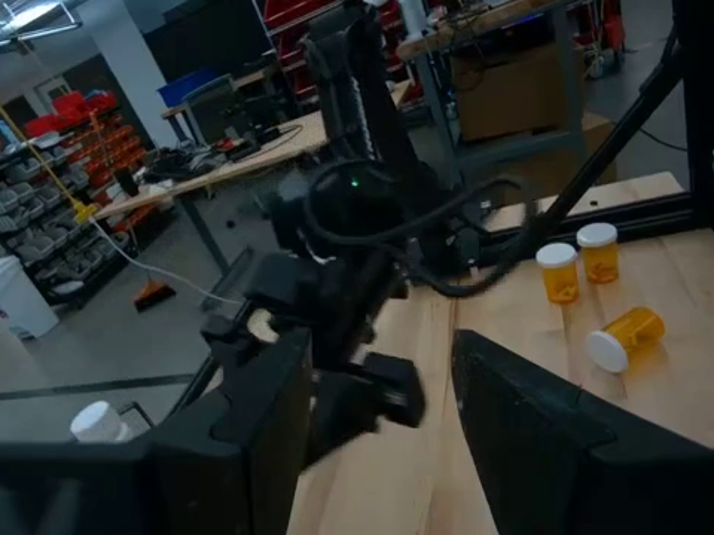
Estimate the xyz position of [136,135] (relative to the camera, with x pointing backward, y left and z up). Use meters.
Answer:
(-4.402, 2.050, 1.221)

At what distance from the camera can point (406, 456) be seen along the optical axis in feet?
1.674

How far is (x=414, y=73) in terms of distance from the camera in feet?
7.991

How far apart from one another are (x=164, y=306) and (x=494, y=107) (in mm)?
2341

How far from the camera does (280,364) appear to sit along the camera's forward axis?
0.084m

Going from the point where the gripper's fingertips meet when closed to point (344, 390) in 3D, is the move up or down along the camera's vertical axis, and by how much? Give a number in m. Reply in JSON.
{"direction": "down", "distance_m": 0.057}

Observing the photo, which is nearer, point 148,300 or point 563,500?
point 563,500

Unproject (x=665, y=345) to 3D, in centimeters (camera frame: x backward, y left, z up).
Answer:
(-51.2, -32.6, -8.3)

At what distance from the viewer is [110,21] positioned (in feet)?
15.465

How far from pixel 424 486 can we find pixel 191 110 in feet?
11.272

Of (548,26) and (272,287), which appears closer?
(272,287)

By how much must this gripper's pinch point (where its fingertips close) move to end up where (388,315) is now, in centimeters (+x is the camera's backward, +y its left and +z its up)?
(-63.1, -4.1, -5.4)

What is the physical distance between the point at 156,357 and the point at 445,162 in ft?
6.105

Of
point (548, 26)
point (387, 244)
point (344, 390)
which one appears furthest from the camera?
point (548, 26)

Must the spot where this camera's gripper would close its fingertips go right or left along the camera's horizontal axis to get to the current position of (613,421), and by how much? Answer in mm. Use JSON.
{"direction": "right", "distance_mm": 28}

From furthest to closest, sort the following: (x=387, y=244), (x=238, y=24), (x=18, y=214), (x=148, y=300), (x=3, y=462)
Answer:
(x=238, y=24) → (x=18, y=214) → (x=148, y=300) → (x=387, y=244) → (x=3, y=462)

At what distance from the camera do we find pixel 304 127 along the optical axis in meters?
2.577

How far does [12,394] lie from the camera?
2.878 meters

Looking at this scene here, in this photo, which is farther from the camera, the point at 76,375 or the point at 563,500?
the point at 76,375

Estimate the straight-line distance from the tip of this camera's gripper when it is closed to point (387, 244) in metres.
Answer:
0.267

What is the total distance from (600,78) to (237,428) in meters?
4.411

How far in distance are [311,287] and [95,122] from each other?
4435 millimetres

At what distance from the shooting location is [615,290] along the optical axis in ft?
2.002

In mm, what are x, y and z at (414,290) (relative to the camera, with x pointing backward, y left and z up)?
(-776, -91, -37)

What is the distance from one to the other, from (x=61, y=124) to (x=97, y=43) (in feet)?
4.566

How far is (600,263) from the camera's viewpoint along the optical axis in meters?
0.614

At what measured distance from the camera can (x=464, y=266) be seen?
2.465 ft
